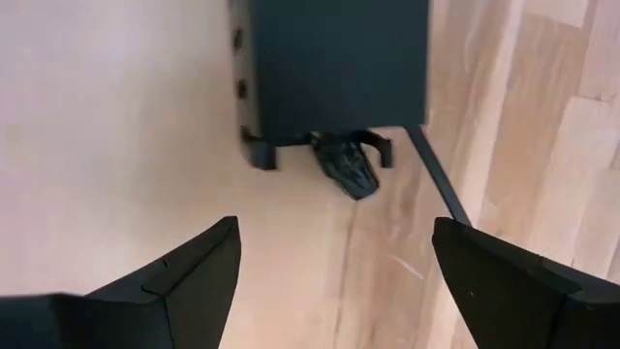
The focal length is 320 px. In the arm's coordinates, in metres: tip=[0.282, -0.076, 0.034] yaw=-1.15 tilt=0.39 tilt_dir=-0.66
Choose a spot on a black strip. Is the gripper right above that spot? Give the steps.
Black strip: pixel (417, 134)
Where the gripper would land: (307, 207)
Error right in the picture ≈ 0.055 m
Error up in the picture ≈ 0.032 m
Picture right, in the arm's axes = (cos(yaw), sin(yaw)) = (cos(-1.15), sin(-1.15)) = (0.408, -0.913)
Picture up, in the arm's axes = (-sin(yaw), cos(yaw)) = (0.913, 0.408)
Move = error right × picture right + error up × picture up = 0.055 × (0.408, -0.913) + 0.032 × (0.913, 0.408) = (0.052, -0.037) m
Goal = tip + move = (0.282, -0.076) + (0.052, -0.037) = (0.334, -0.113) m
Distance to move = √(0.052² + (-0.037)²) = 0.064 m
Lined up (within 0.02 m)? 0.064 ≥ 0.02, so no
